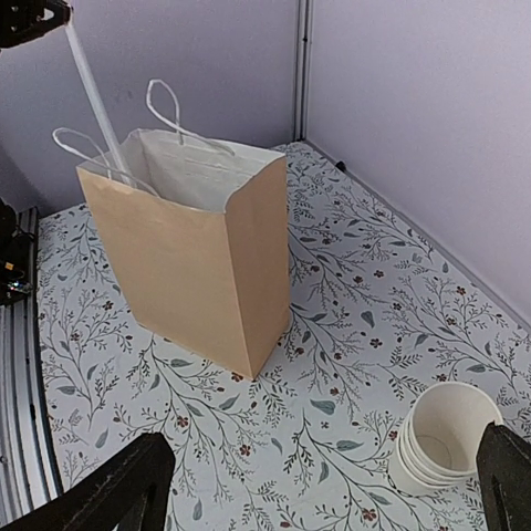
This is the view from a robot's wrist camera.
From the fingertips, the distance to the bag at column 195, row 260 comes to 11.1 inches.
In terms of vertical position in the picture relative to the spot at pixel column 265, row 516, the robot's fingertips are further up.
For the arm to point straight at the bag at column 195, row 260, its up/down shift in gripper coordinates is 2.2 inches down.
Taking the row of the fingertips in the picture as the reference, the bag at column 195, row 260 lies above it.
